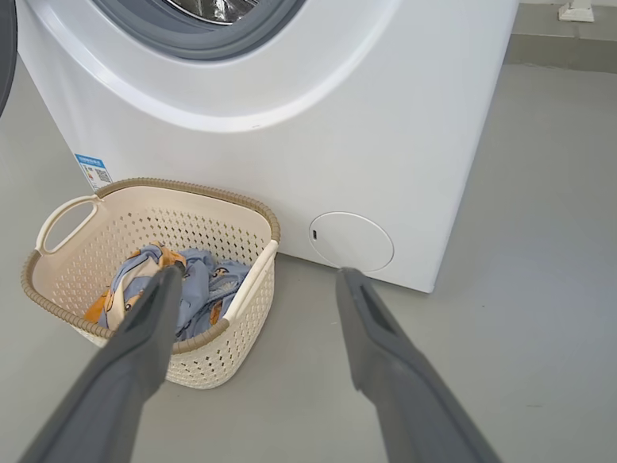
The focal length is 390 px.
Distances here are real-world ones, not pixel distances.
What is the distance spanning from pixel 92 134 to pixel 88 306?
0.24 metres

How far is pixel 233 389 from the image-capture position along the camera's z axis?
1.448ft

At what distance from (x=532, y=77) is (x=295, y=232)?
29.55 inches

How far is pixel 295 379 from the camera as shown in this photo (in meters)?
0.45

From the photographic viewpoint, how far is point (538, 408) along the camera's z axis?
0.43 meters

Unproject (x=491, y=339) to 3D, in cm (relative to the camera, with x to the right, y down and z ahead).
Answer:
(20.1, 12.1, 48.3)

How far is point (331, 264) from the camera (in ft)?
1.73

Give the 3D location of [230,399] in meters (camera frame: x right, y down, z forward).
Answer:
(-0.086, 0.185, 0.433)

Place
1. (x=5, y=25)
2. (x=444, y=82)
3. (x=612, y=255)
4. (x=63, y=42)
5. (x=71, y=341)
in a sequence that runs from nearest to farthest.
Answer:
(x=444, y=82)
(x=5, y=25)
(x=63, y=42)
(x=71, y=341)
(x=612, y=255)

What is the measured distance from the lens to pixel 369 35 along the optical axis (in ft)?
1.04

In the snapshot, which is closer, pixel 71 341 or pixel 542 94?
pixel 71 341

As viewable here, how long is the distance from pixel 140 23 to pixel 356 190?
11.49 inches

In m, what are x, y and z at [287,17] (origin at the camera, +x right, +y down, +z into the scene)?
(-0.019, -0.189, 0.340)

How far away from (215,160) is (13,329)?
38.5 centimetres

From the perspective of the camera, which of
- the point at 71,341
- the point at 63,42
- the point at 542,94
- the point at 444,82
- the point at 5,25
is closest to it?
the point at 444,82

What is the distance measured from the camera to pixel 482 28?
11.04 inches

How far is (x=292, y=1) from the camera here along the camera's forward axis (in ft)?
1.06

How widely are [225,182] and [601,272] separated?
48.5cm

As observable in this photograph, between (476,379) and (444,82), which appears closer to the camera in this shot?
(444,82)

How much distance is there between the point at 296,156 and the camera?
417 mm

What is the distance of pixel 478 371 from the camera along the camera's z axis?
45.7cm

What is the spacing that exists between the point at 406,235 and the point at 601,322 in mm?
253
